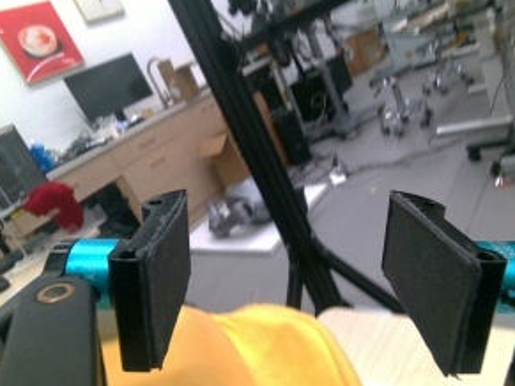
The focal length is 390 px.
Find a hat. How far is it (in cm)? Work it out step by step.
Position in the image: (52, 197)
Edges: (32, 191), (81, 214)
Apparent span = sqrt((81 - 32)^2 + (214 - 191)^2) = 54 px
Physical span ≈ 18.6 cm
Distance from the camera = focal length * physical span / apparent span = 390 * 18.6 / 54 = 134.3 cm
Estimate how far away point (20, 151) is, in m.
1.527
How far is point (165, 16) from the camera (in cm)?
361.1
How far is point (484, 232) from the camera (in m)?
1.516
